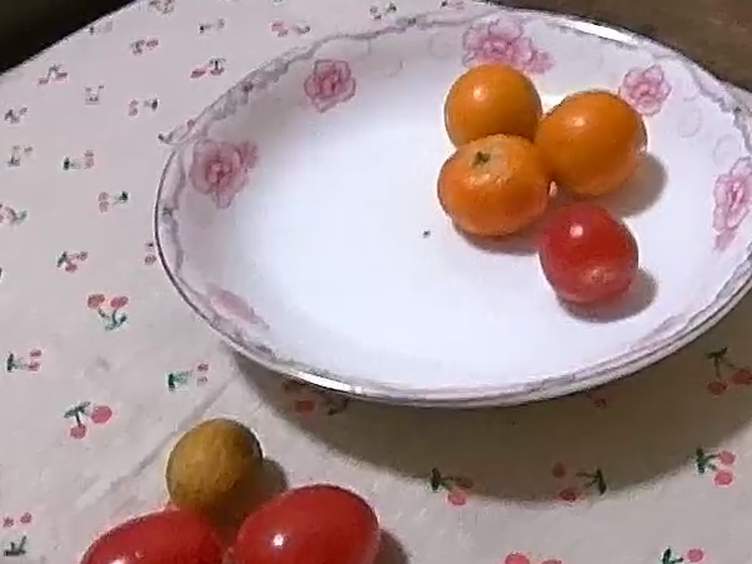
### How much jaw opening does the red tomato @ <585, 245> require? In cm, please. Roughly is fine. Use a full sentence.
From the image, the width of the red tomato @ <585, 245> is estimated at 3 centimetres.

### Can you tell me whether the red tomato @ <585, 245> or the white floral plate @ <307, 239> is closer to the camera? Use a full sentence.
When the red tomato @ <585, 245> and the white floral plate @ <307, 239> are compared by distance to the camera, the closer is the red tomato.

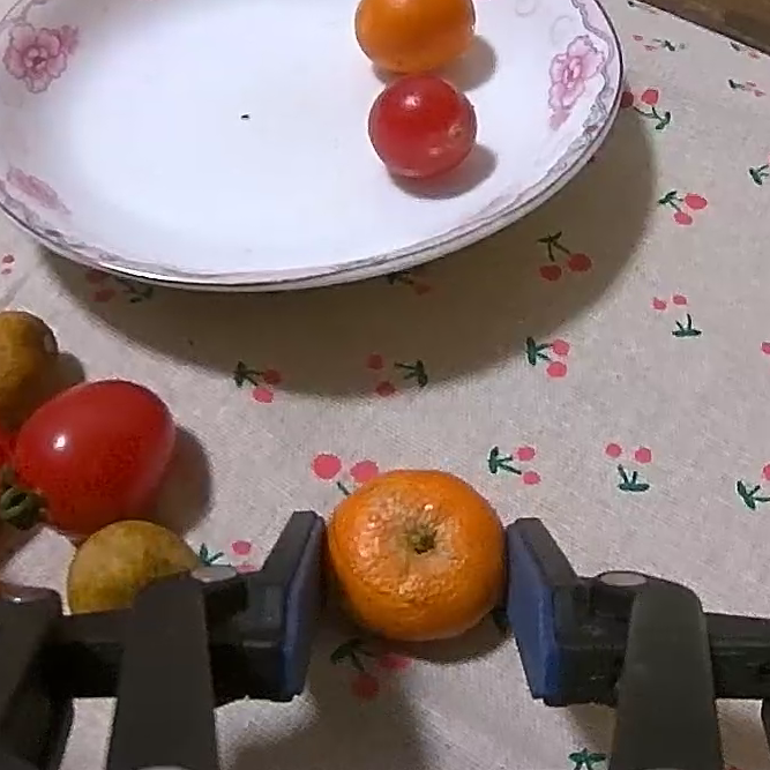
### Can you tell me whether the red tomato @ <418, 120> or the white floral plate @ <169, 105> is closer to the camera? Use a full sentence.
When the red tomato @ <418, 120> and the white floral plate @ <169, 105> are compared by distance to the camera, the closer is the red tomato.

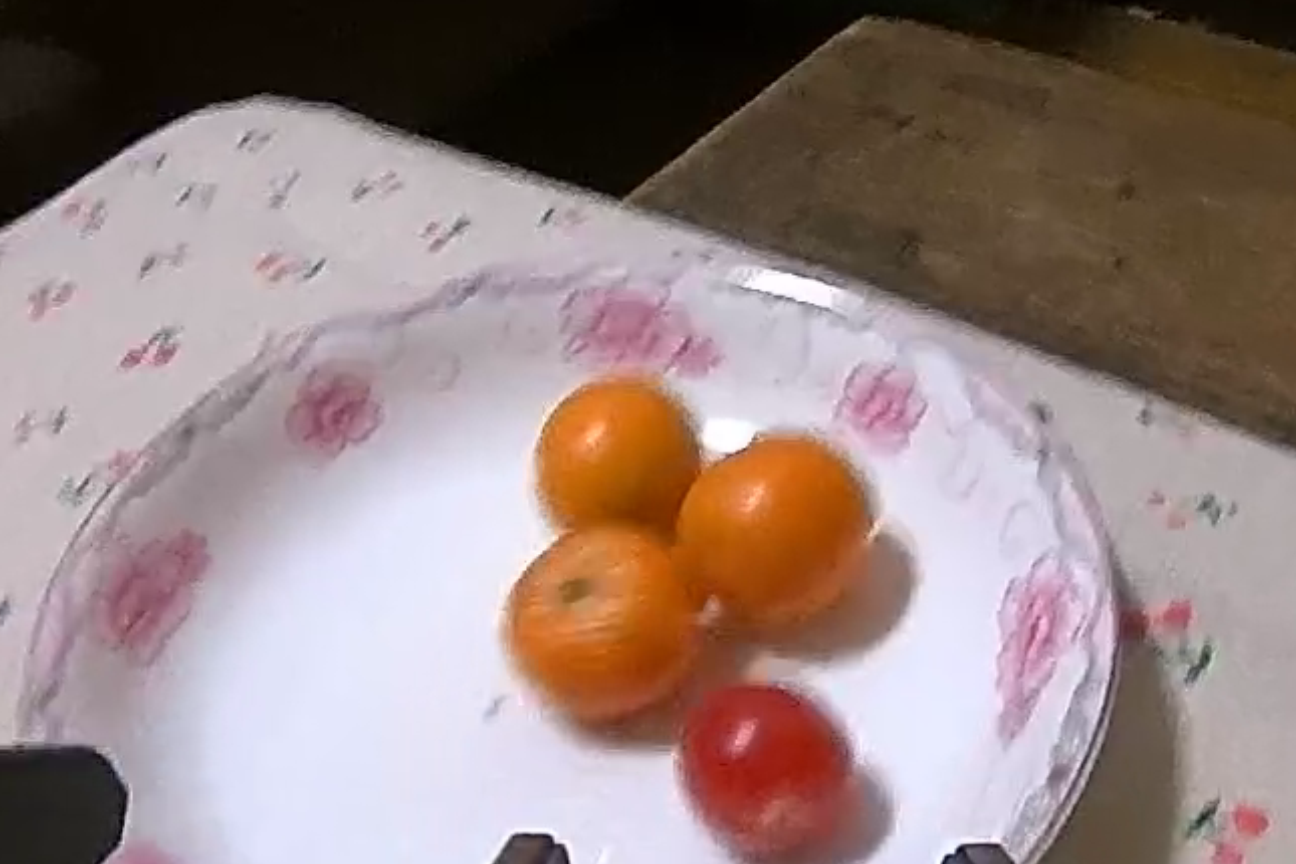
### Can you tell me whether the white floral plate @ <272, 623> or the red tomato @ <762, 760> is closer to the camera? Use a full sentence.
When the white floral plate @ <272, 623> and the red tomato @ <762, 760> are compared by distance to the camera, the closer is the red tomato.

